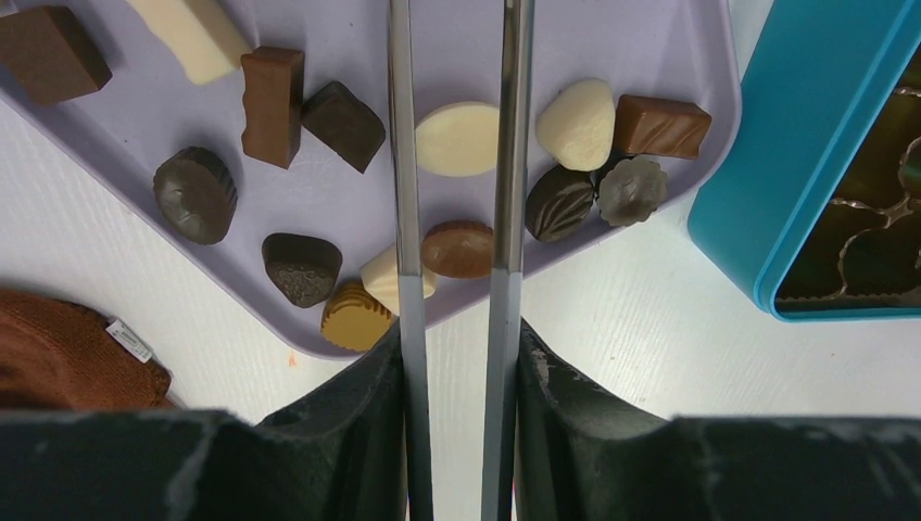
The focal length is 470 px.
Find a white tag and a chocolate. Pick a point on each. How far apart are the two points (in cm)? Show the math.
White tag: at (123, 335), depth ~ 21.3 cm
Chocolate: at (340, 119), depth ~ 15.3 cm
Gap across the image ~ 14.1 cm
Depth gap = 21.3 - 15.3 = 6.0 cm
Distance = sqrt(gap across the image**2 + depth gap**2) = sqrt(14.1**2 + 6.0**2) = 15.3 cm
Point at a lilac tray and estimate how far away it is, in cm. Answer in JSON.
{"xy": [651, 43], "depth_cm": 17.6}
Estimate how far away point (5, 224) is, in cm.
18.0
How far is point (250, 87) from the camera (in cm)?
14.7
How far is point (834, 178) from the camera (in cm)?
15.6
